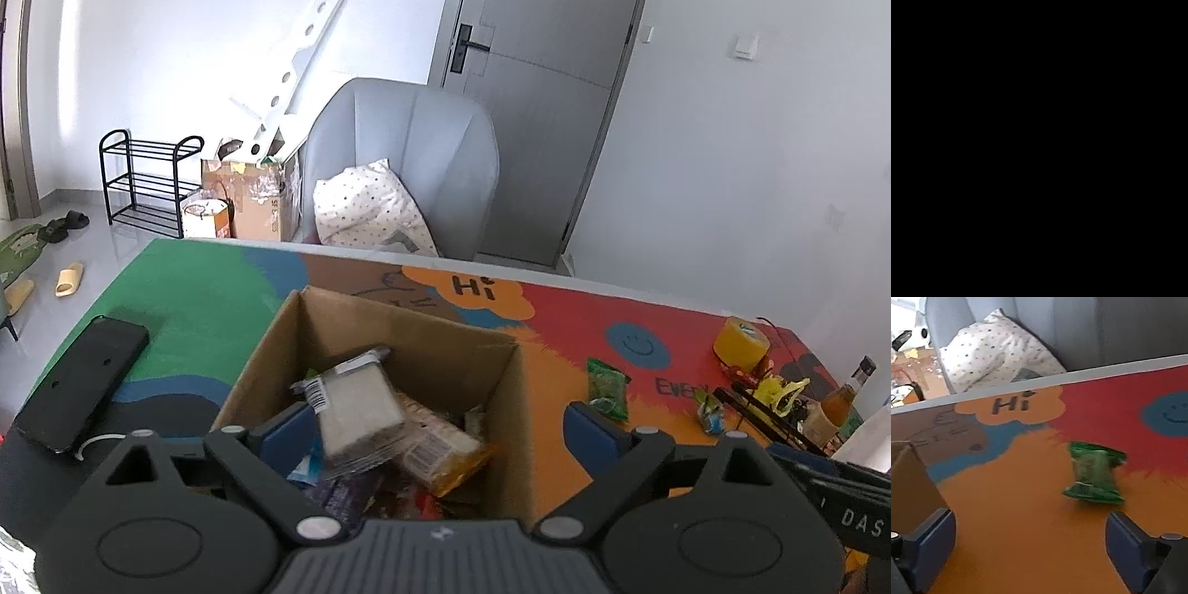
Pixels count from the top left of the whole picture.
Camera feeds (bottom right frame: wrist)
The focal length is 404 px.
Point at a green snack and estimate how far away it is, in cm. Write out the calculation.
Position in the image: (1094, 472)
Edge pixels: (1092, 503), (1099, 445)
Apparent size = √((1099 − 1092)² + (503 − 445)²) = 58 px
Real size ≈ 5.0 cm
Distance = focal length × real size ÷ apparent size = 404 × 5.0 ÷ 58 = 34.8 cm
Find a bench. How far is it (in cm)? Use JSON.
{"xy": [1027, 550], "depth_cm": 31.6}
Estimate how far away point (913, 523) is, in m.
0.29
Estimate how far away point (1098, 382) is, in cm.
51.8
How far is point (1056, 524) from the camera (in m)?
0.33
